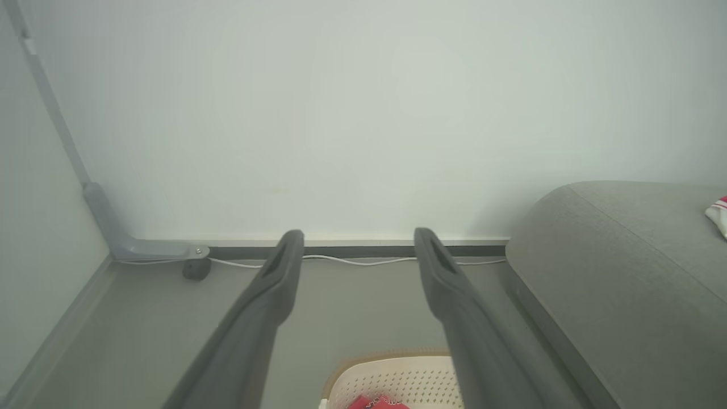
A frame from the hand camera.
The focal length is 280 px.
[request] Along the viewing direction, how far away is the spot at [127, 117]? No need to be exact.
[reply] 20 inches
[request] The spot at [669, 164] further away than the spot at [496, 107]? (yes/no)
[reply] yes
[request] What is the Euclidean distance between the spot at [648, 350] and the spot at [127, 117]? No need to be exact.
[reply] 38 inches
[request] Under 10 inches from the camera, the spot at [583, 127]? (yes/no)
[reply] no
[request] What's the depth of the spot at [519, 53] in this frame? No need to be exact.
[reply] 21 inches
[request] Given 50 inches, is the spot at [404, 208] nearer the camera than that? (yes/no)
[reply] yes
[request] depth of the spot at [648, 350]
No need to be exact.
[reply] 15 inches
